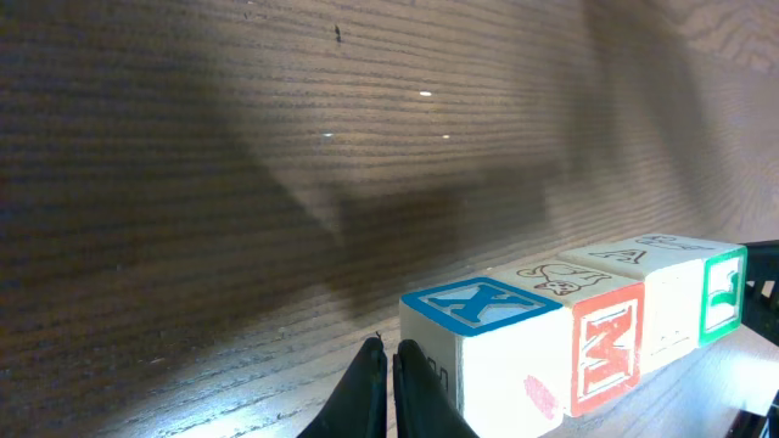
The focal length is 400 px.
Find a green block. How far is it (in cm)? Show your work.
Position in the image: (726, 265)
Edges: (719, 337), (726, 254)
Size in pixels = √((726 - 719)² + (337 - 254)²) = 83 px
Physical size ≈ 2.8 cm
Distance from the camera = focal length × physical size / size in pixels = 400 × 2.8 / 83 = 13.5 cm
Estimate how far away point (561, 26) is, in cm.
20.2
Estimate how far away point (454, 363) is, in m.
0.080
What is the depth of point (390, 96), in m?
0.134
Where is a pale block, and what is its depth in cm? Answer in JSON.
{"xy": [599, 296], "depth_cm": 9.6}
